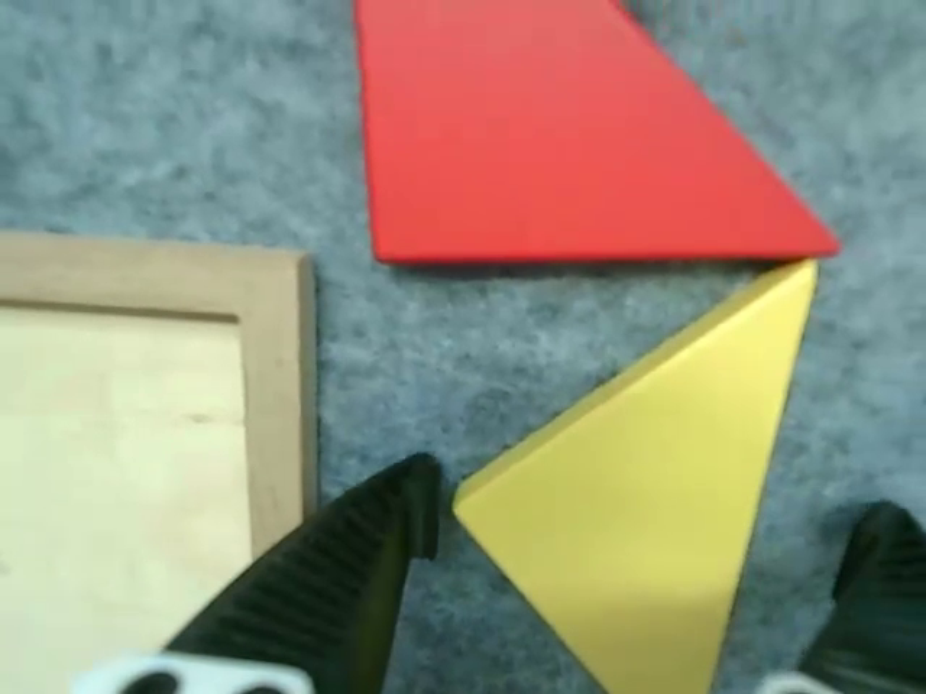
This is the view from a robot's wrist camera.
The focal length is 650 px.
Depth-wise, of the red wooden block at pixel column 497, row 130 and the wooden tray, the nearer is the red wooden block.
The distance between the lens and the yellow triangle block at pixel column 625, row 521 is 10.6cm.
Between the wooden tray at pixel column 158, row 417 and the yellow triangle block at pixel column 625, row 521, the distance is 8.1cm.
